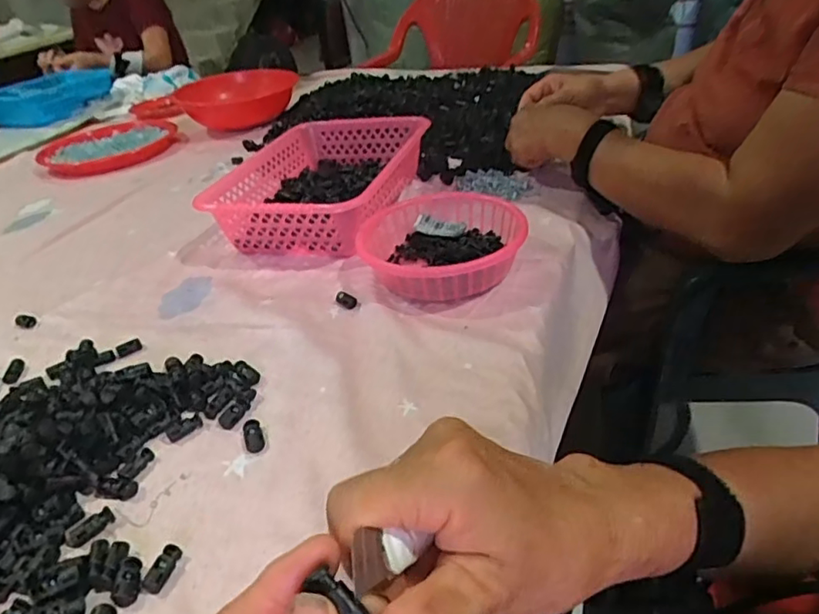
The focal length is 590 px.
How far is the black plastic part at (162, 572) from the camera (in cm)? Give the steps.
Endpoints: (177, 546), (146, 592)
Real size: about 3.4 cm
Size in pixels = sqrt((177 - 146)^2 + (592 - 546)^2) = 55 px
Depth = focal length * real size / size in pixels = 590 * 3.4 / 55 = 36.5 cm
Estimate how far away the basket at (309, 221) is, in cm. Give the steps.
Endpoints: (198, 194), (408, 185)
Real size: about 27.8 cm
Size in pixels = sqrt((408 - 198)^2 + (194 - 185)^2) = 210 px
Depth = focal length * real size / size in pixels = 590 * 27.8 / 210 = 78.1 cm
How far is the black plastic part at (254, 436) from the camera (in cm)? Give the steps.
Endpoints: (250, 419), (257, 453)
Real size: about 2.7 cm
Size in pixels = sqrt((257 - 250)^2 + (453 - 419)^2) = 35 px
Depth = focal length * real size / size in pixels = 590 * 2.7 / 35 = 45.5 cm
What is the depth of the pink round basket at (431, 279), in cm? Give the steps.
Endpoints: (355, 240), (526, 240)
Real size: about 18.0 cm
Size in pixels = 526 - 355 = 171 px
Depth = focal length * real size / size in pixels = 590 * 18.0 / 171 = 62.1 cm
